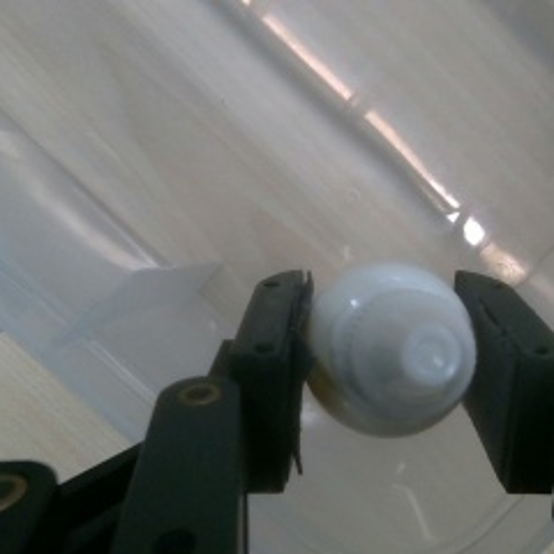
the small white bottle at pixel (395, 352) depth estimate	7.9cm.
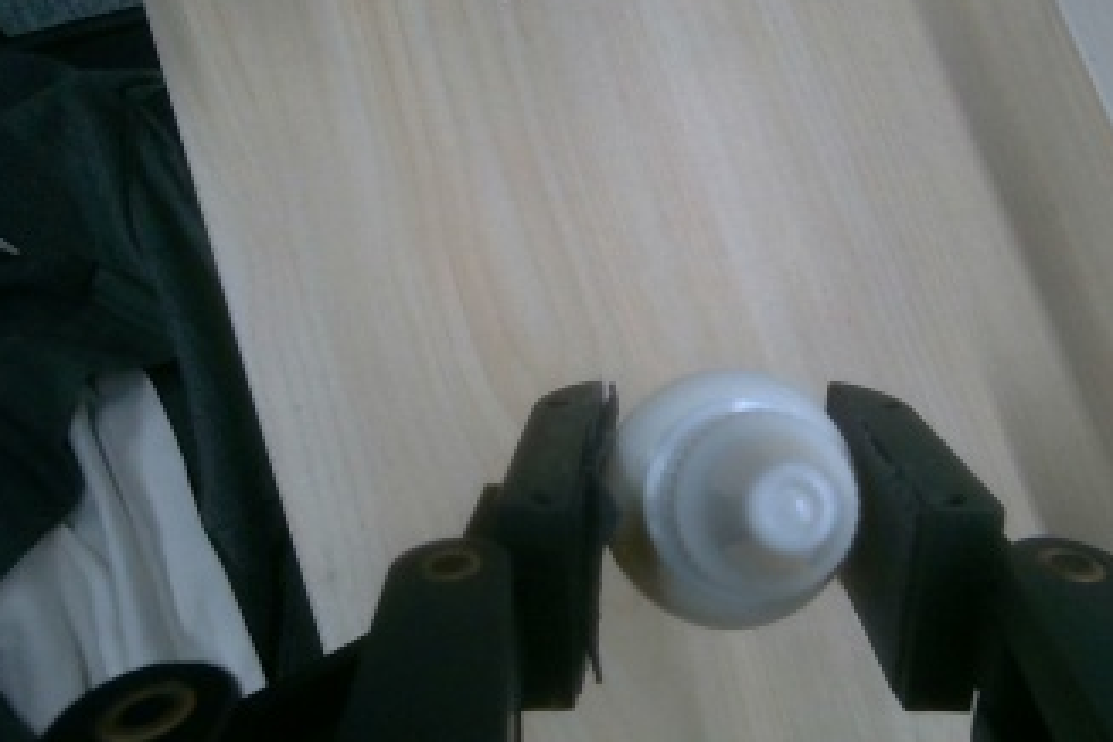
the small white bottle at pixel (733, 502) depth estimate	7.8cm.
